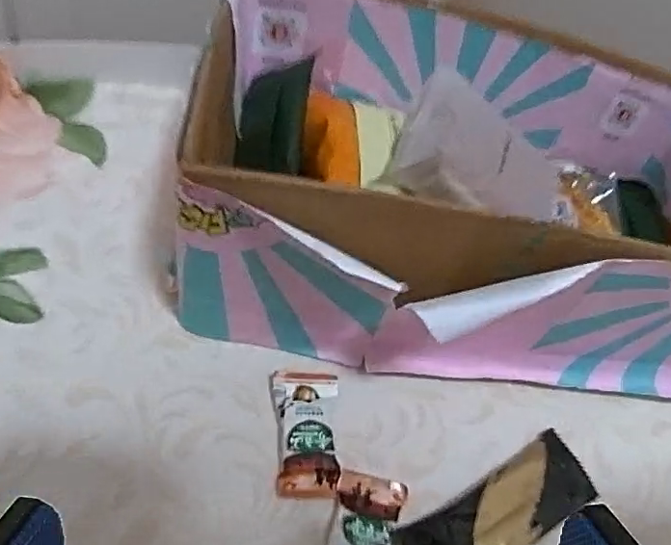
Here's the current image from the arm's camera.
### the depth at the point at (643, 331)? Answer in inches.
10.1in

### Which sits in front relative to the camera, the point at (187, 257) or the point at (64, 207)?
the point at (187, 257)

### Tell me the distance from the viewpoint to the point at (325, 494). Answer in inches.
9.0in

